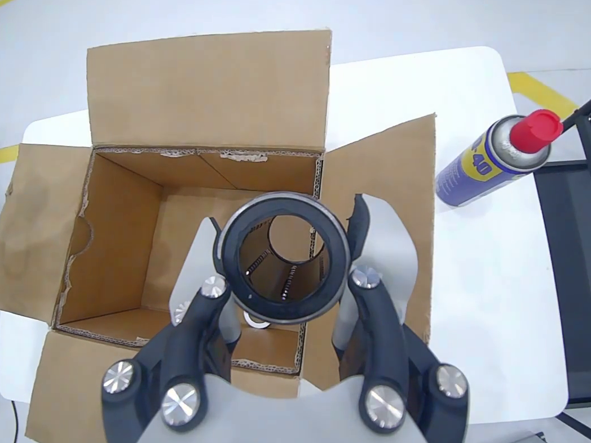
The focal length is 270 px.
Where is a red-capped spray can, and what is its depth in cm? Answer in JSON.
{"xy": [478, 160], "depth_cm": 29.6}
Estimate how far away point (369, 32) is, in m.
1.254
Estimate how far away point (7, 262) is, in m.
0.320
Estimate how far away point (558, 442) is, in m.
0.784
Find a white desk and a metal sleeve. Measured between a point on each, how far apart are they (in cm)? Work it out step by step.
White desk: at (484, 293), depth ≈ 37.8 cm
Metal sleeve: at (286, 310), depth ≈ 9.3 cm
Gap in the image plane ≈ 29.7 cm
Depth gap = 37.8 − 9.3 = 28.5 cm
Straight-line distance = √(gap in the image plane² + depth gap²) = √(29.7² + 28.5²) = 41.2 cm
